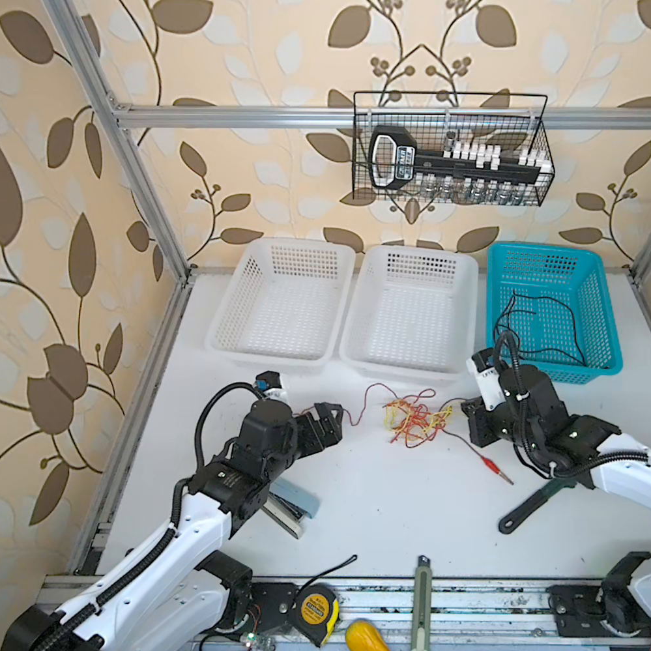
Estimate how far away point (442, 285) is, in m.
1.161
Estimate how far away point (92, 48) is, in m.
0.857
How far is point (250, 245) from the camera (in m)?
1.145
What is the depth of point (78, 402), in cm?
86.6
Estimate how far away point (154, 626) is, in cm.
53.5
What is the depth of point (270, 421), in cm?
62.5
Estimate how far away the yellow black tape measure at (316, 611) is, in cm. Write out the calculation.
Physical span ≈ 7.5 cm
Edge pixels: (293, 600), (338, 622)
Span in the image = √((338 − 293)² + (622 − 600)²) = 50 px
Focal length ≈ 480 px
Distance = focal length × physical span / span in the image = 480 × 7.5 / 50 = 72.0 cm
